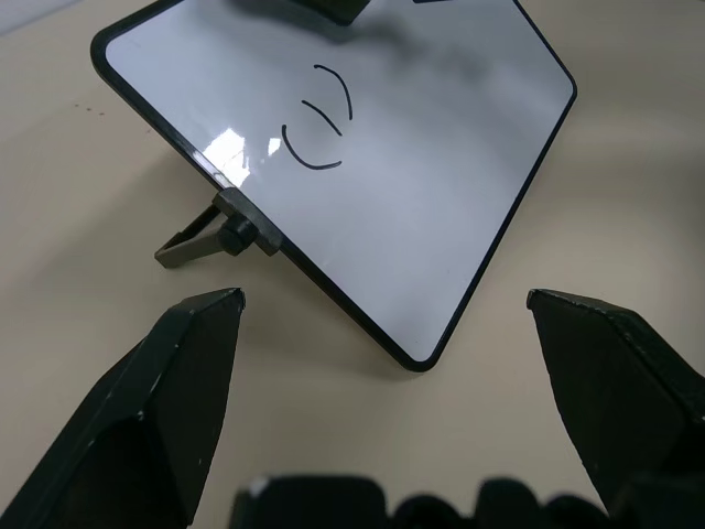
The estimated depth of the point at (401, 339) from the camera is 20 cm.
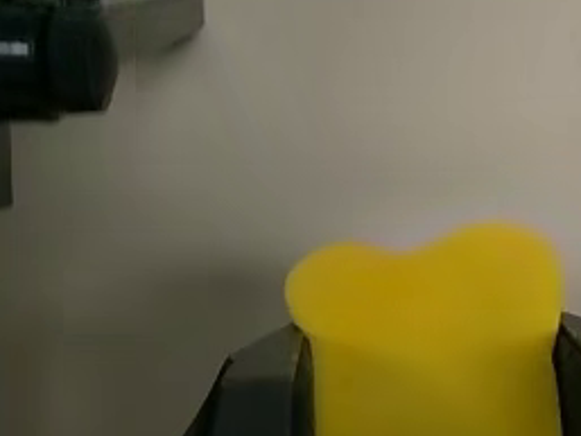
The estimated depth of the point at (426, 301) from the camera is 9 cm.
